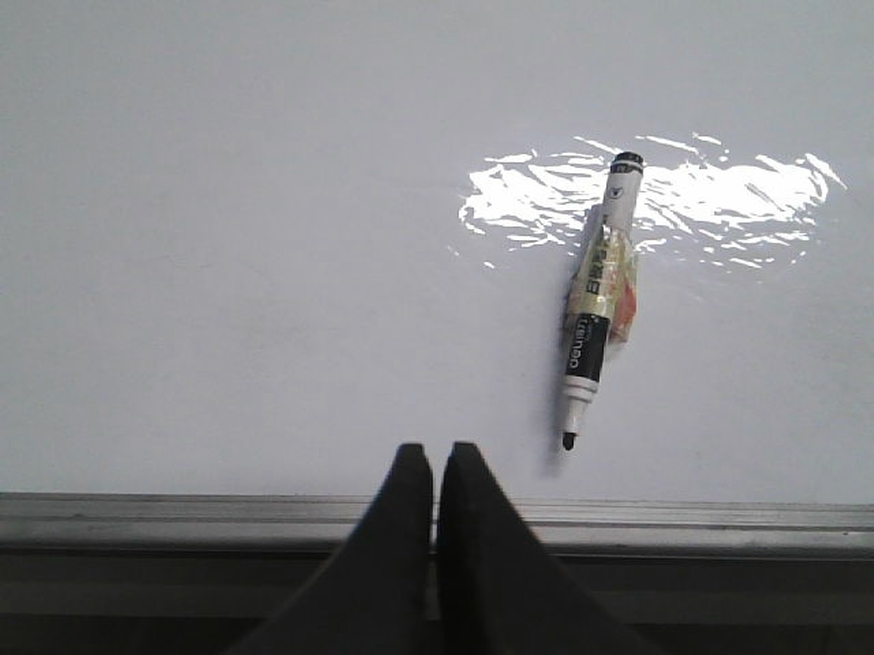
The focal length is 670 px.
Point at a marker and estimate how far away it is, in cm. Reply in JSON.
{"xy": [597, 307], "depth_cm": 28.4}
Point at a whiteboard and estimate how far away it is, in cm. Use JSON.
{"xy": [206, 273], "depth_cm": 30.8}
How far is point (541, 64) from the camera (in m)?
0.354
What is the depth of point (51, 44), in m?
0.346
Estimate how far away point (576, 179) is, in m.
0.333
